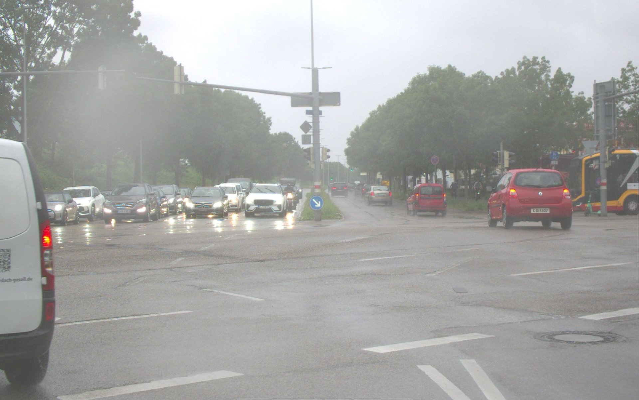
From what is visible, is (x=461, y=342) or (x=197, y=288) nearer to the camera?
(x=461, y=342)

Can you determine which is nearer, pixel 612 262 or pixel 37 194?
pixel 37 194

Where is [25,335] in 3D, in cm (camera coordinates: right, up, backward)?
(-185, -88, -724)

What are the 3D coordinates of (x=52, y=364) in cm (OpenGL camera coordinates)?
(-170, -107, -730)

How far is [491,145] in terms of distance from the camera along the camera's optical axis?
69871 mm

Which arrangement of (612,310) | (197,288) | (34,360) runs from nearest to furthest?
(34,360) → (612,310) → (197,288)

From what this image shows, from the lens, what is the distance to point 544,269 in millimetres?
16977

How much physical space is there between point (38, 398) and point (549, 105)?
226 ft

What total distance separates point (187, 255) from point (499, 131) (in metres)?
51.2

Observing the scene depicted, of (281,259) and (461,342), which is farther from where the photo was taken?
(281,259)

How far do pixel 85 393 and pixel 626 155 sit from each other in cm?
5102

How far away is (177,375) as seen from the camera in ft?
28.7

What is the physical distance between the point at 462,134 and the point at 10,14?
29.0 meters

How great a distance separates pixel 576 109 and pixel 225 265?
2500 inches

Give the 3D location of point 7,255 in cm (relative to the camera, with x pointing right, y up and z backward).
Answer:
(-195, -37, -718)

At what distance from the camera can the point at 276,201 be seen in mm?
55287

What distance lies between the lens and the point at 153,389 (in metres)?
8.13

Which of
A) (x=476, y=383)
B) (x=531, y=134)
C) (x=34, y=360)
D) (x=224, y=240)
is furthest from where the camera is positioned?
(x=531, y=134)

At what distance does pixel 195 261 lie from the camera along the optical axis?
18362 mm

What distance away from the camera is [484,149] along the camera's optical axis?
7056cm

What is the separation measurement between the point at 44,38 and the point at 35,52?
5.48 meters

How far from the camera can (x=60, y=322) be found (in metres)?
7.31

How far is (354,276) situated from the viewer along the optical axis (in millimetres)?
16259
